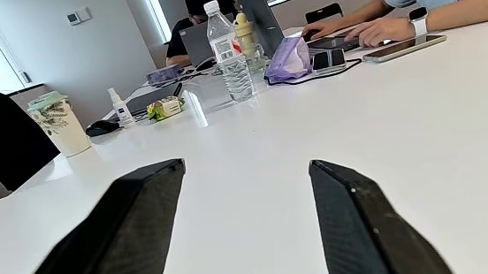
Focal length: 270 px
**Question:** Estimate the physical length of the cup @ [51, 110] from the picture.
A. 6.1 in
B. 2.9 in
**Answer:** A. 6.1 in

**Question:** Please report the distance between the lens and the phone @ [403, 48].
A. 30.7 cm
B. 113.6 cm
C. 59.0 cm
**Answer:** C. 59.0 cm

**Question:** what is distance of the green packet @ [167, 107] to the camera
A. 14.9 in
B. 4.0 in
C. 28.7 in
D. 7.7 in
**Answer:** C. 28.7 in

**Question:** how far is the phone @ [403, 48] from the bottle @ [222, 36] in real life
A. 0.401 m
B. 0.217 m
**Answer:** A. 0.401 m

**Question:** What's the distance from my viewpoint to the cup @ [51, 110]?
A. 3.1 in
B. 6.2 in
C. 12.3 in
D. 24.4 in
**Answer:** D. 24.4 in

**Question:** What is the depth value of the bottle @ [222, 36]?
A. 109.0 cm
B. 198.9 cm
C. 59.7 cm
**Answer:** C. 59.7 cm

